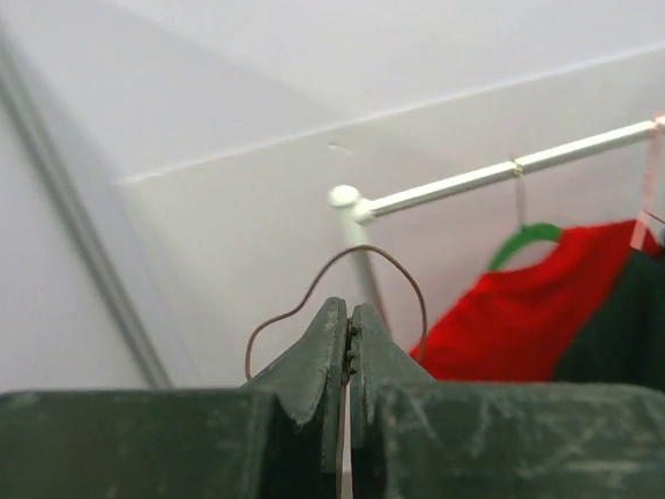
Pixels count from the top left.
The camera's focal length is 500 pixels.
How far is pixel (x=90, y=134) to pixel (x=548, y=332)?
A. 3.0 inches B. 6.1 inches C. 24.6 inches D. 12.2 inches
C. 24.6 inches
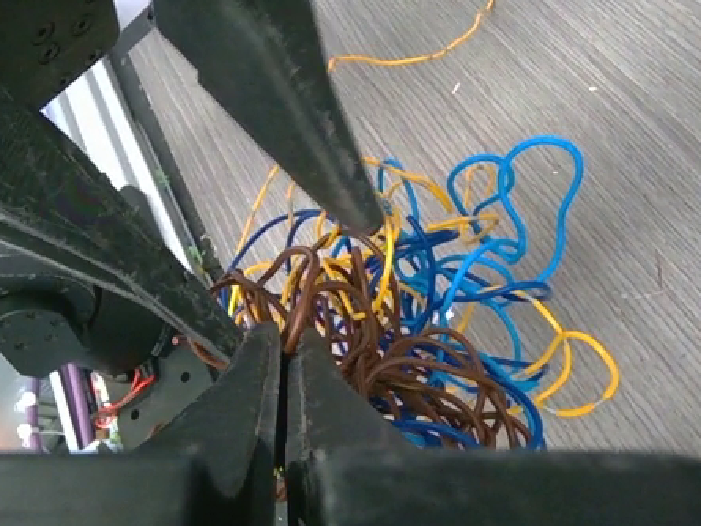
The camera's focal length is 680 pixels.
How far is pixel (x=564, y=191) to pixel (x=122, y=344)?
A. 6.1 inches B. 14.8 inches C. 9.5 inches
C. 9.5 inches
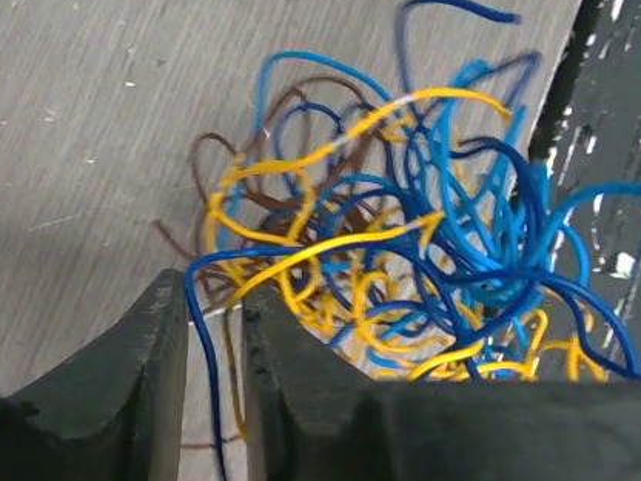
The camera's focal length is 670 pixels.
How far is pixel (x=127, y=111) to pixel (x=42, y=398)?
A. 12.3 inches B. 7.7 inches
B. 7.7 inches
